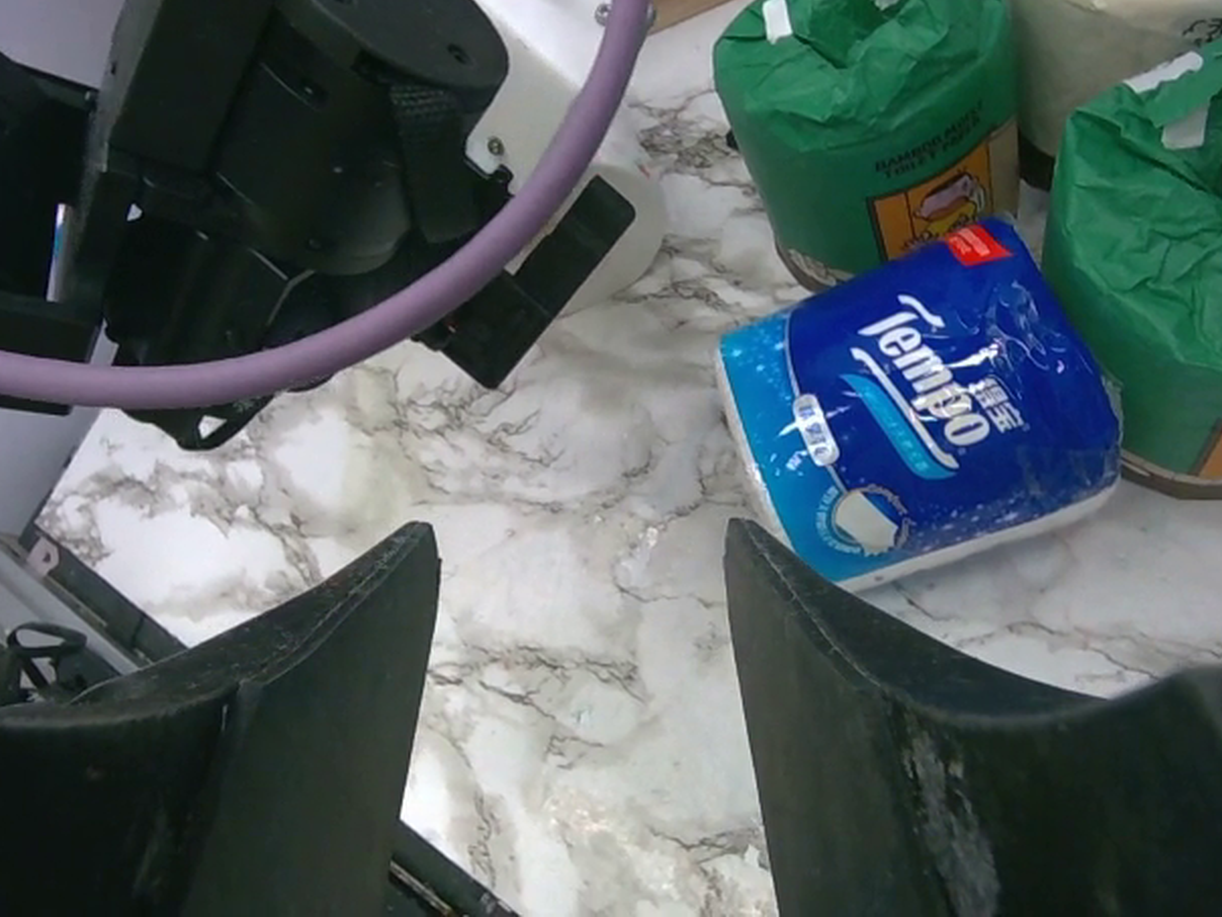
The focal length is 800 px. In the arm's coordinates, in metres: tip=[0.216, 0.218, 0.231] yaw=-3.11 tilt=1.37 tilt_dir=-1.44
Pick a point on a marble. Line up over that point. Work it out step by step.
Marble: pixel (585, 774)
Going straight down, the gripper lands at: (832, 700)
Offset right in the image ≈ -0.113 m
Offset up in the image ≈ -0.023 m
Image right, in the arm's axes = (cos(yaw), sin(yaw)) = (cos(-3.11), sin(-3.11)) = (-1.000, -0.032)
Image up, in the arm's axes = (-sin(yaw), cos(yaw)) = (0.032, -1.000)
Move = offset right × image right + offset up × image up = -0.113 × (-1.000, -0.032) + (-0.023) × (0.032, -1.000) = (0.112, 0.027) m
Target = tip + move = (0.216, 0.218) + (0.112, 0.027) = (0.328, 0.245) m
Length of the move = √(0.112² + 0.027²) = 0.115 m
Lined up already (within 0.02 m)? 0.115 ≥ 0.02, so no
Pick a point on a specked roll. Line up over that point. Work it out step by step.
Specked roll: pixel (921, 415)
Going straight down, the gripper lands at: (832, 700)
Offset right in the image ≈ 0.060 m
Offset up in the image ≈ 0.066 m
Image right, in the arm's axes = (cos(yaw), sin(yaw)) = (cos(-3.11), sin(-3.11)) = (-1.000, -0.032)
Image up, in the arm's axes = (-sin(yaw), cos(yaw)) = (0.032, -1.000)
Move = offset right × image right + offset up × image up = 0.060 × (-1.000, -0.032) + 0.066 × (0.032, -1.000) = (-0.058, -0.068) m
Target = tip + move = (0.216, 0.218) + (-0.058, -0.068) = (0.158, 0.150) m
Length of the move = √((-0.058)² + (-0.068)²) = 0.089 m
Lined up already (within 0.02 m)? 0.089 ≥ 0.02, so no
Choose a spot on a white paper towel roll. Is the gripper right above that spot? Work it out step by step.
White paper towel roll: pixel (1101, 11)
Going straight down, the gripper lands at: (832, 700)
Offset right in the image ≈ 0.143 m
Offset up in the image ≈ 0.194 m
Image right, in the arm's axes = (cos(yaw), sin(yaw)) = (cos(-3.11), sin(-3.11)) = (-1.000, -0.032)
Image up, in the arm's axes = (-sin(yaw), cos(yaw)) = (0.032, -1.000)
Move = offset right × image right + offset up × image up = 0.143 × (-1.000, -0.032) + 0.194 × (0.032, -1.000) = (-0.137, -0.199) m
Target = tip + move = (0.216, 0.218) + (-0.137, -0.199) = (0.079, 0.019) m
Length of the move = √((-0.137)² + (-0.199)²) = 0.242 m
Lined up (within 0.02 m)? 0.242 ≥ 0.02, so no
